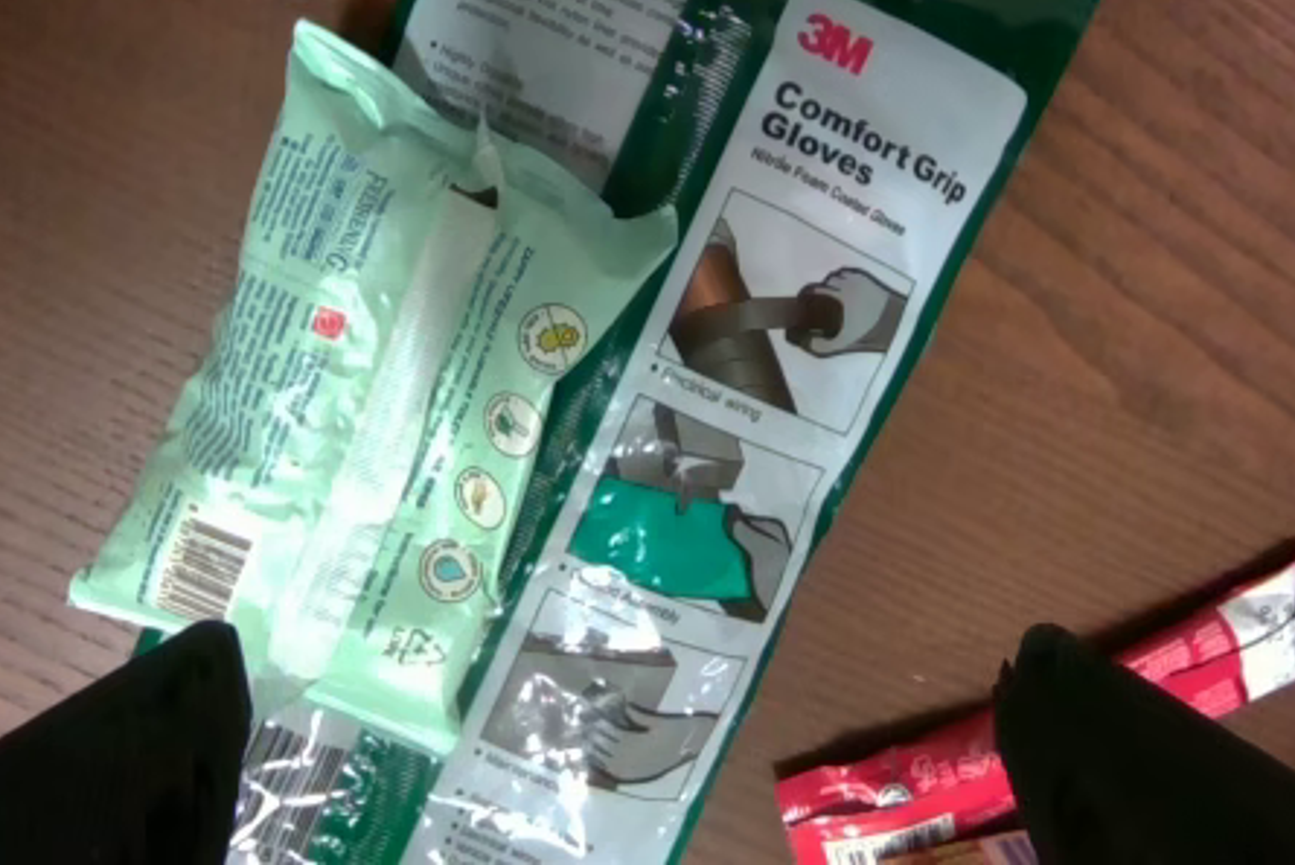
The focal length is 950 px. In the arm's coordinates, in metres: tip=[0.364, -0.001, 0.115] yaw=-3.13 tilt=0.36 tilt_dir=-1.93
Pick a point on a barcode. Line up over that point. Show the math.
Barcode: at (208, 560)
Spot straight below the gripper: (544, 437)
Offset right in the picture ≈ -0.066 m
Offset up in the picture ≈ -0.020 m
Picture right, in the arm's axes = (cos(yaw), sin(yaw)) = (cos(-3.13), sin(-3.13)) = (-1.000, -0.012)
Picture up, in the arm's axes = (-sin(yaw), cos(yaw)) = (0.012, -1.000)
Move = offset right × picture right + offset up × picture up = -0.066 × (-1.000, -0.012) + (-0.020) × (0.012, -1.000) = (0.066, 0.021) m
New position = tip + move = (0.364, -0.001) + (0.066, 0.021) = (0.430, 0.020) m
Length of the move = √(0.066² + 0.021²) = 0.069 m
Lined up to begin with (within 0.02 m)? 0.069 ≥ 0.02, so no
